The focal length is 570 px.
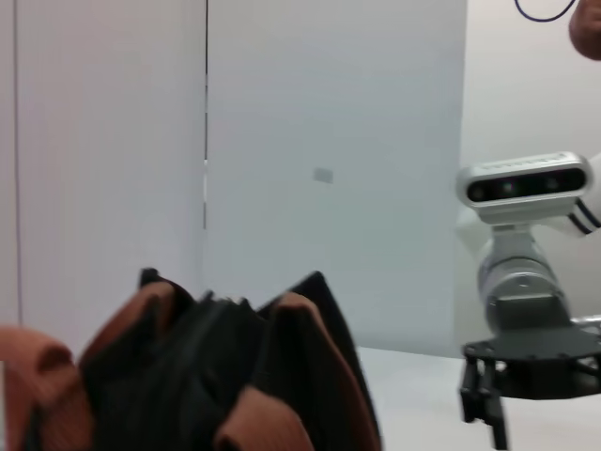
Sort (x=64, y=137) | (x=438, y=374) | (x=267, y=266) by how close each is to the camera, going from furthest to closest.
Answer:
(x=267, y=266) → (x=438, y=374) → (x=64, y=137)

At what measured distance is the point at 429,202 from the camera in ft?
2.843

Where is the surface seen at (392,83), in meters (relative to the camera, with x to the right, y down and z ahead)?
(0.148, -0.220, 0.870)

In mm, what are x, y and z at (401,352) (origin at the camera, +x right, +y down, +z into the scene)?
(163, 190, 874)

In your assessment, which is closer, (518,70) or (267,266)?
(267,266)

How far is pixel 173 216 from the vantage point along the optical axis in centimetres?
87.1

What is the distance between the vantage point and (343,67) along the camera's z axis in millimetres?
884

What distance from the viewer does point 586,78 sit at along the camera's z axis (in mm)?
1627

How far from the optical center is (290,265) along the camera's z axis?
939mm

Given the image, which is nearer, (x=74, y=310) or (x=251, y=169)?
(x=74, y=310)

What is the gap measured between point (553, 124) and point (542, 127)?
3.0 cm

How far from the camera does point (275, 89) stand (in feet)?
3.008

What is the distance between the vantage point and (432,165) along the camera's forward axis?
2.834 feet

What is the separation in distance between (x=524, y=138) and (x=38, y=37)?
1447mm

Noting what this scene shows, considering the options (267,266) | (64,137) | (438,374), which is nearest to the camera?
(64,137)

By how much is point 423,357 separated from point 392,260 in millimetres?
151

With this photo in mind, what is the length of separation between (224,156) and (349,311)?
328 mm

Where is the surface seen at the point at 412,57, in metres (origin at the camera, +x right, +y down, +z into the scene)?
(0.177, -0.255, 0.861)

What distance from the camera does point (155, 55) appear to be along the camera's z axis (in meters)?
0.787

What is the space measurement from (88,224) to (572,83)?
1467mm

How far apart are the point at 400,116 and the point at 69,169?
1.591 ft

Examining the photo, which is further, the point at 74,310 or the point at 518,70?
the point at 518,70

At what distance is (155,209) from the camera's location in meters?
0.816
